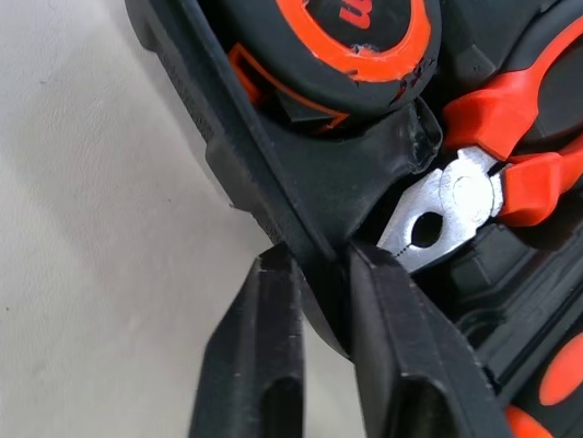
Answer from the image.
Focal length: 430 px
Q1. How far from the camera would you say the tape measure near x=356, y=23 is, in millimeters?
A1. About 98 mm.

Q2. The point at x=439, y=210 vs the point at x=196, y=21, which is nearer the lens?
A2. The point at x=196, y=21.

Q3. Relative to the camera, is the point at x=438, y=135 farther off than the point at x=568, y=64? Write 1 for yes and 0 for no.
A3. 0

Q4. What is the depth value of the point at x=429, y=26, in millimeters?
A4. About 108 mm.

Q5. please estimate depth for the point at x=520, y=251
Answer in millimeters.
A5. About 117 mm.

